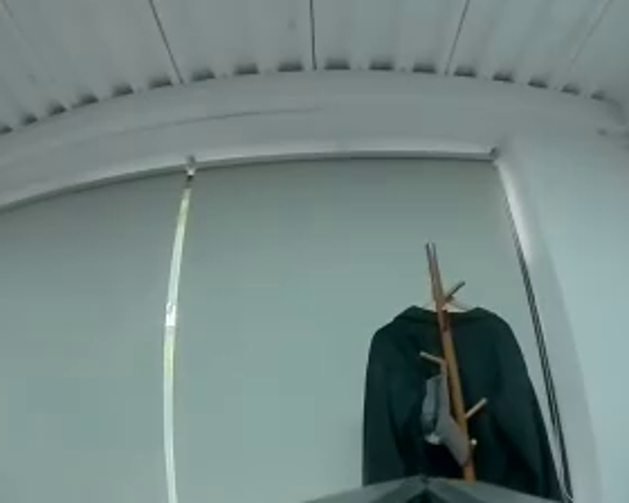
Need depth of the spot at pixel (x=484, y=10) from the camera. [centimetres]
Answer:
144.2 cm
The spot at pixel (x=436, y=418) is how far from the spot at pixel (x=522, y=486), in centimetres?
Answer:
35.3 cm
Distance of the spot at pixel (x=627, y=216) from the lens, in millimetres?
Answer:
1391 mm
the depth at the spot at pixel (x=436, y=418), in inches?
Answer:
33.1 in
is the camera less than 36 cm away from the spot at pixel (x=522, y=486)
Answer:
No
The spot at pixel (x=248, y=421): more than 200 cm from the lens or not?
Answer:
No
